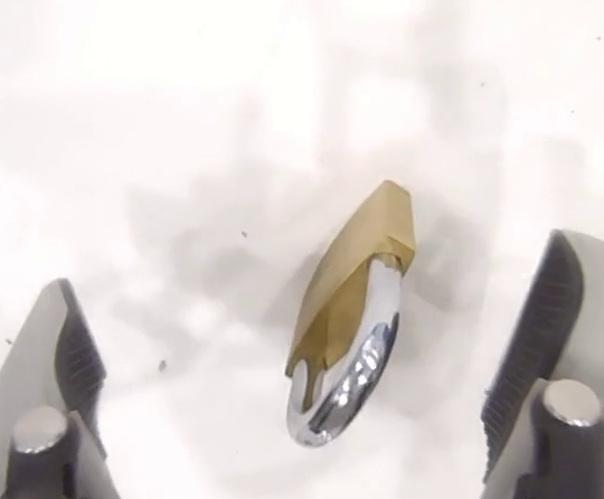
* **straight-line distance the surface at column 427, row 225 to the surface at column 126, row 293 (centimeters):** 9.1
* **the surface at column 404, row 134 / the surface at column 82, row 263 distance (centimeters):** 10.0
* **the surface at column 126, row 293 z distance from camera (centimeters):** 16.3
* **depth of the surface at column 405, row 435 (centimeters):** 17.5
